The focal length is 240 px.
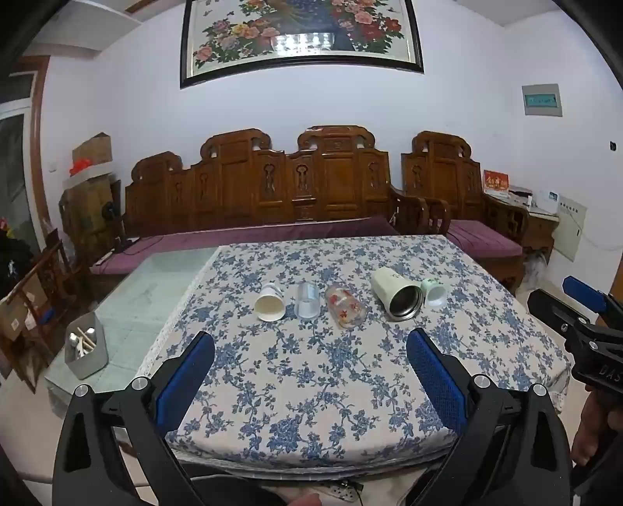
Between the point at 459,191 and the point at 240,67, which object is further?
the point at 459,191

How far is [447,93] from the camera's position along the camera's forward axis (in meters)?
1.254

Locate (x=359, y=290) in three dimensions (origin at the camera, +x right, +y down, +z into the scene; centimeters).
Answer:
(12.9, 7.0, 63.6)

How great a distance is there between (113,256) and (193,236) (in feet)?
2.069

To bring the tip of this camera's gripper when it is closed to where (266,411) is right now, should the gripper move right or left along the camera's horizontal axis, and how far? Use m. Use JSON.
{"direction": "left", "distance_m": 0.072}

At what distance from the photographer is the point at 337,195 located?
154.8cm

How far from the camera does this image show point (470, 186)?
1478 millimetres

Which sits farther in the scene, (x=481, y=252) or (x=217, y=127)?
(x=217, y=127)

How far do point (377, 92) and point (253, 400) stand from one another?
181.4 centimetres

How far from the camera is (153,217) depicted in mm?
1592

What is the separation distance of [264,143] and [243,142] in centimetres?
15.0

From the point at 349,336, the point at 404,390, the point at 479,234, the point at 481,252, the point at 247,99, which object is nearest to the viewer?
the point at 404,390

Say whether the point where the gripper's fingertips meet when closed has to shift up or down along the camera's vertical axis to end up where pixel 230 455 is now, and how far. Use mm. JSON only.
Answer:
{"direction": "down", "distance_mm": 254}

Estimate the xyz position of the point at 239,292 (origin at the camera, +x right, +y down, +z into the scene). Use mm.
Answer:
(-202, 79, 652)

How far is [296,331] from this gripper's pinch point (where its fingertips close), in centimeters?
39.6

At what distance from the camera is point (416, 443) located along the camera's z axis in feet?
0.868

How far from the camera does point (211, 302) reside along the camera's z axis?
0.614 metres

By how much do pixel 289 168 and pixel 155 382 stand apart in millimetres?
1602

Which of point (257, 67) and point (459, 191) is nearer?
point (257, 67)

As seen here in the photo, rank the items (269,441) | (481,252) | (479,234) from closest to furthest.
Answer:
1. (269,441)
2. (481,252)
3. (479,234)

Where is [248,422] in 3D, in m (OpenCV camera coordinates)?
(-0.100, 0.251, 0.312)

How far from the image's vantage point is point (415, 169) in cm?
148.9

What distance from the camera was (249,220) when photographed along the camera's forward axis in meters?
1.593

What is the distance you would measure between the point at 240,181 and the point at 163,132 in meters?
0.825

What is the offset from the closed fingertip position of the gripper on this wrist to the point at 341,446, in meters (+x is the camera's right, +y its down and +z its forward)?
(0.044, 0.227, 0.141)

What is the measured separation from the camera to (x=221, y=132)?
1.433 metres

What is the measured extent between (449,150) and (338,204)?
97.4 cm
